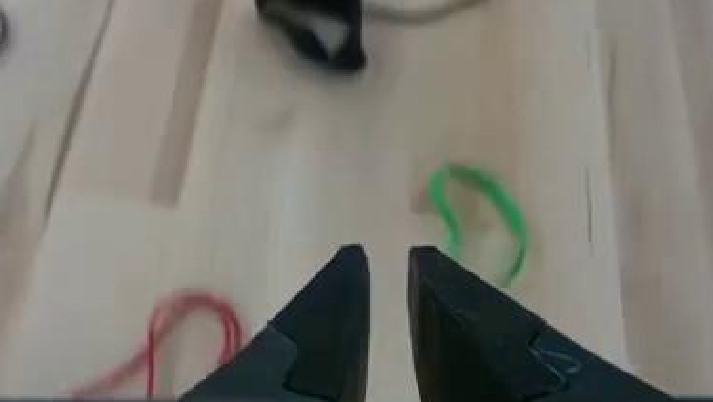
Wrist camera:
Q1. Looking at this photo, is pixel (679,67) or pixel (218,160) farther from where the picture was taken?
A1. pixel (679,67)

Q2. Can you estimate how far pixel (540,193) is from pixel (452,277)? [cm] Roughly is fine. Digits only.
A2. 18

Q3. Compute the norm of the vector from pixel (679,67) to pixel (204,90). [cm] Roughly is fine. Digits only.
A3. 23

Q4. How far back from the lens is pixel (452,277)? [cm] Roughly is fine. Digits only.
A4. 9

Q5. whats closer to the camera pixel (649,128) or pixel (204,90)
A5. pixel (204,90)

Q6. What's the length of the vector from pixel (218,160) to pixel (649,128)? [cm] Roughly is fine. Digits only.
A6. 19

